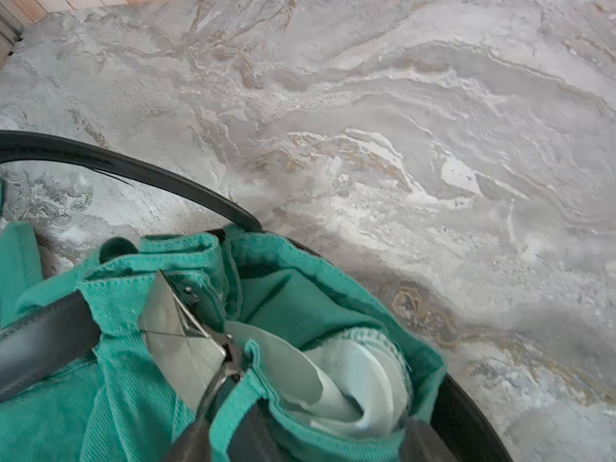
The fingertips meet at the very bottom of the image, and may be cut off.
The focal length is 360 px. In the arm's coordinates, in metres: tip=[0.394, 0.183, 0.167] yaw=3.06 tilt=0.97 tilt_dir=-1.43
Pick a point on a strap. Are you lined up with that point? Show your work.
Strap: at (28, 350)
Spot straight below the gripper: (386, 438)
Gap right in the picture ≈ -0.168 m
Gap up in the picture ≈ 0.037 m
Picture right, in the arm's axes = (cos(yaw), sin(yaw)) = (cos(3.06), sin(3.06)) = (-0.997, 0.082)
Picture up, in the arm's axes = (-sin(yaw), cos(yaw)) = (-0.082, -0.997)
Move = gap right × picture right + gap up × picture up = -0.168 × (-0.997, 0.082) + 0.037 × (-0.082, -0.997) = (0.164, -0.051) m
Target = tip + move = (0.394, 0.183) + (0.164, -0.051) = (0.558, 0.132) m
Distance to move = √(0.164² + (-0.051)²) = 0.172 m
Lined up (within 0.02 m)? 0.172 ≥ 0.02, so no
